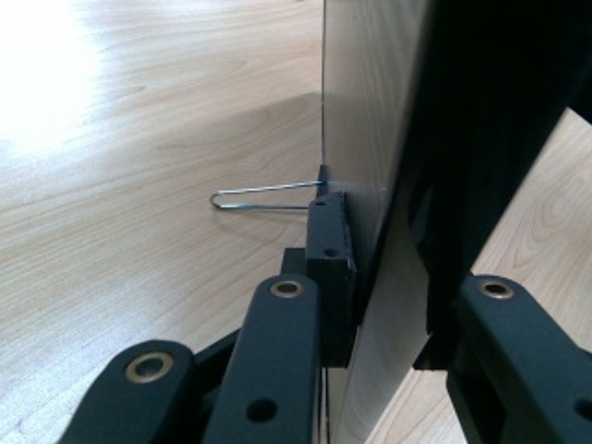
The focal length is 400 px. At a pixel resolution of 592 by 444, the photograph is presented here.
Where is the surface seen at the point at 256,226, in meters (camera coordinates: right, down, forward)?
(-0.025, 0.003, 0.260)

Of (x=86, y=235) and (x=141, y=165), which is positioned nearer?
(x=86, y=235)

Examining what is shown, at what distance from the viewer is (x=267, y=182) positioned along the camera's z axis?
285 mm

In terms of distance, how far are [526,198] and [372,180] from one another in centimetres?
35.7

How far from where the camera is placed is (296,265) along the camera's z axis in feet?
0.31

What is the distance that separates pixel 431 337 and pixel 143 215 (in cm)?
20.2

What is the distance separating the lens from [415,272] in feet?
0.21

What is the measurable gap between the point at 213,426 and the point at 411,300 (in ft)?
0.13

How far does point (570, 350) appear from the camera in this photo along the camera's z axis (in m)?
0.06

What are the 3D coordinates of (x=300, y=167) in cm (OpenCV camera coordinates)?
(0.4, -4.1, 30.3)

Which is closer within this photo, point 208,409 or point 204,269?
point 208,409

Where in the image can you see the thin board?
(378, 119)

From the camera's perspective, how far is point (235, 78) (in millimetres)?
344

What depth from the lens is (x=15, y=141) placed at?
24.7 cm

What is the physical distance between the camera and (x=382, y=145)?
65 millimetres

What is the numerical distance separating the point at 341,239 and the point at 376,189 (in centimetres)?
2.4

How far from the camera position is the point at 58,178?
24.1 centimetres
